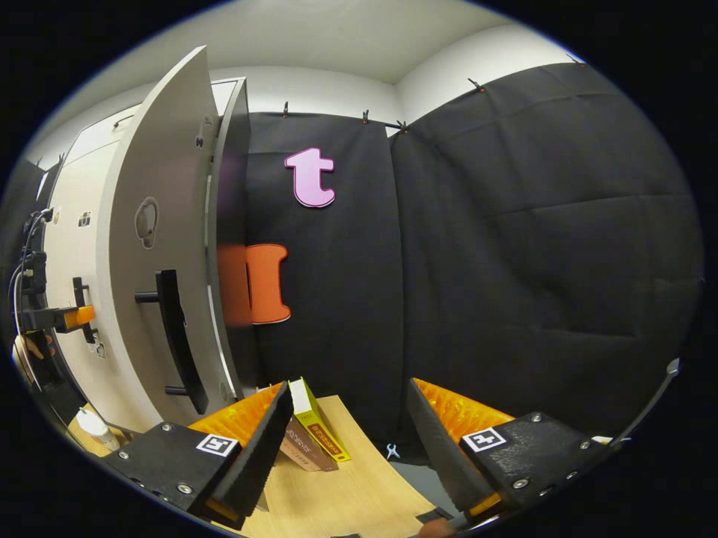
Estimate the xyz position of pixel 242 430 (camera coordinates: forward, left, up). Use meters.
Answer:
(0.076, 0.052, -0.084)

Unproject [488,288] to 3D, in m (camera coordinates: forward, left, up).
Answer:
(0.552, -0.333, -0.053)

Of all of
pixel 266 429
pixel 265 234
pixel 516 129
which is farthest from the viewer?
pixel 265 234

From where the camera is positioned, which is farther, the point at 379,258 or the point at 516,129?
the point at 379,258

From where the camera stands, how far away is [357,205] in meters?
0.70

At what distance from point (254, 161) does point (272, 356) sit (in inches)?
24.91

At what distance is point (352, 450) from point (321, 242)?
59.1 centimetres

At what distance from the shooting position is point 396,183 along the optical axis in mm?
755

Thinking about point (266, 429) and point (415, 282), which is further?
point (415, 282)

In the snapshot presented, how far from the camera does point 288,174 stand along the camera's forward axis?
2.013 ft

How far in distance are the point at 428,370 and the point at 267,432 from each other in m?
0.76

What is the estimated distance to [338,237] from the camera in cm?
68.0

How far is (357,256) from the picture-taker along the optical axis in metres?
0.70

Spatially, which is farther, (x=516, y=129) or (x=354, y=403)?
(x=354, y=403)

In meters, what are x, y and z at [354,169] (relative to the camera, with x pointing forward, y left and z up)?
(0.697, 0.012, 0.355)

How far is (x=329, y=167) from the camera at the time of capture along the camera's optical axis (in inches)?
26.11

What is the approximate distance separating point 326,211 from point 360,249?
159mm

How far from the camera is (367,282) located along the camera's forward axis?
71.7 centimetres

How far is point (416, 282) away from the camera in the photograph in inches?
29.29

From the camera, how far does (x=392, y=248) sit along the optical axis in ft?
2.44

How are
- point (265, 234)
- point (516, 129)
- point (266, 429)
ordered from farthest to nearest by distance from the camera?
point (265, 234) > point (516, 129) > point (266, 429)

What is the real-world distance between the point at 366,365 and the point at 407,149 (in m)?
0.84

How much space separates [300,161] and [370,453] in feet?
2.76
